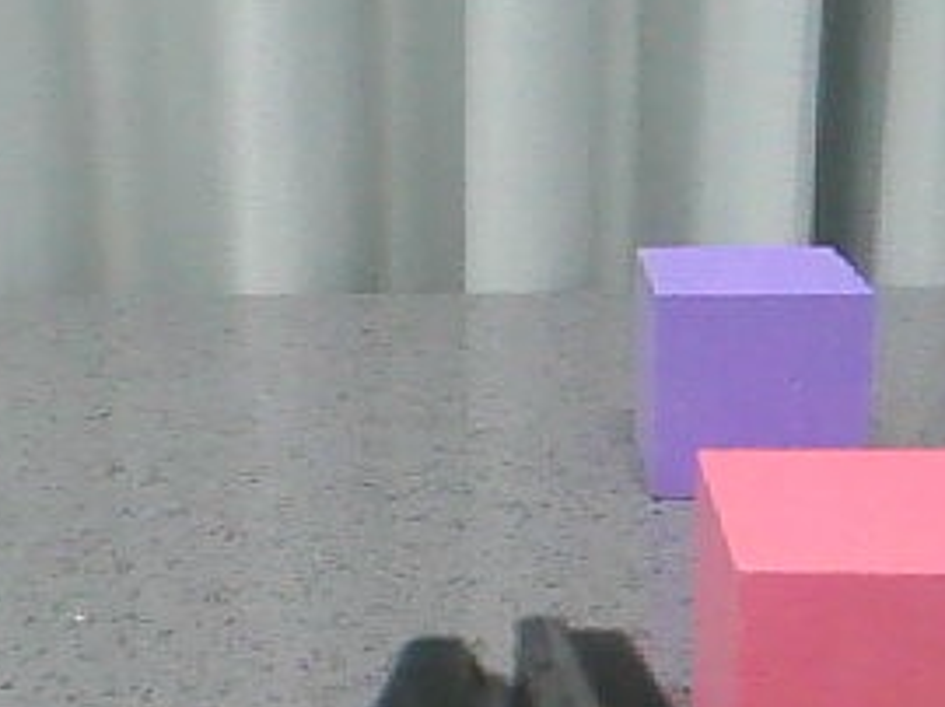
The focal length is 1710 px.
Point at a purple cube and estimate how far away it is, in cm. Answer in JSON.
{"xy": [757, 337], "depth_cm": 47.7}
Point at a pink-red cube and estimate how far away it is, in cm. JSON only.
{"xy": [897, 600], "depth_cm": 28.8}
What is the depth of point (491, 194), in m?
0.707
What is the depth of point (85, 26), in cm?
71.5
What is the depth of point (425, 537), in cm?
46.2
